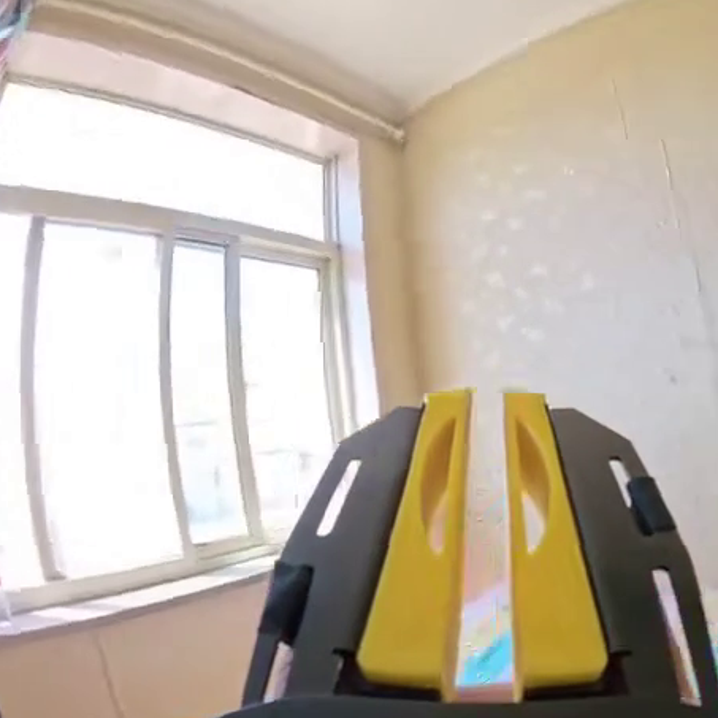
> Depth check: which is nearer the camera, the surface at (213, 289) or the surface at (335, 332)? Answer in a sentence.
The nearer to the camera, of the surface at (213, 289) and the surface at (335, 332), is the surface at (213, 289).
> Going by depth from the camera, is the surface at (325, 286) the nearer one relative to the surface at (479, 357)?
No
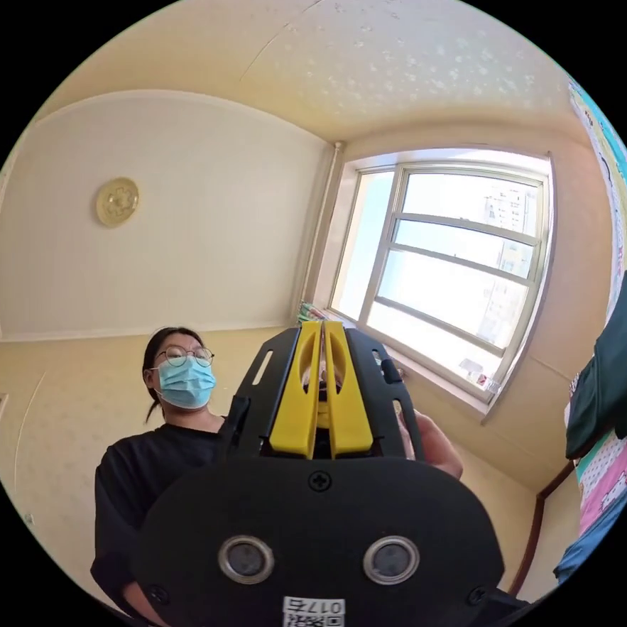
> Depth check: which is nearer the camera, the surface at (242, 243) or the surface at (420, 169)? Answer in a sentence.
The nearer to the camera, of the surface at (242, 243) and the surface at (420, 169), is the surface at (420, 169).
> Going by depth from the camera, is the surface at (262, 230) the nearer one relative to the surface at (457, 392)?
No
